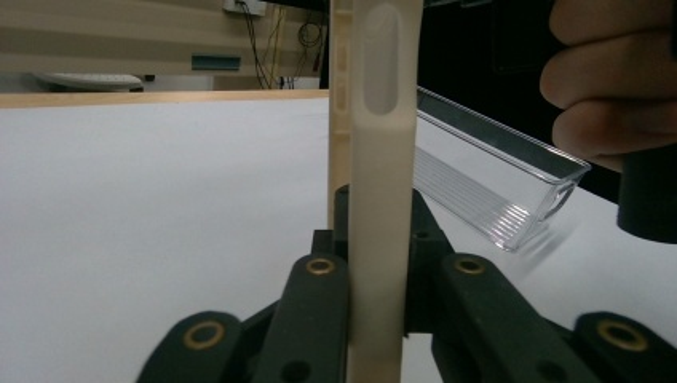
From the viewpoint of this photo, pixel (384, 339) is 0.074 metres away.
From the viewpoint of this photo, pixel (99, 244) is 0.208 metres away.
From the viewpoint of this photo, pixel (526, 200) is 0.306 metres away.
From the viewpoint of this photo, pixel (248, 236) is 0.243 metres away.
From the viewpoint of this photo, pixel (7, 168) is 0.249 metres away.
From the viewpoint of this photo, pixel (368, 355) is 0.074 metres away.
